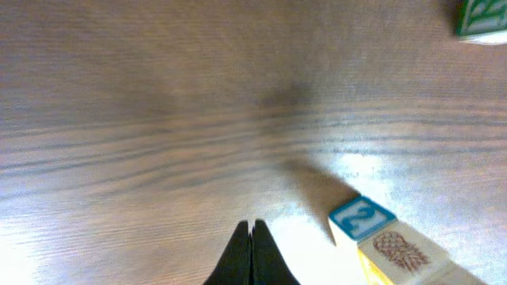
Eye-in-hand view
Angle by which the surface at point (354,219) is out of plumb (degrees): 6
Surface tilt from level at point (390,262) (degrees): 84
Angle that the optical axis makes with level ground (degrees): 69
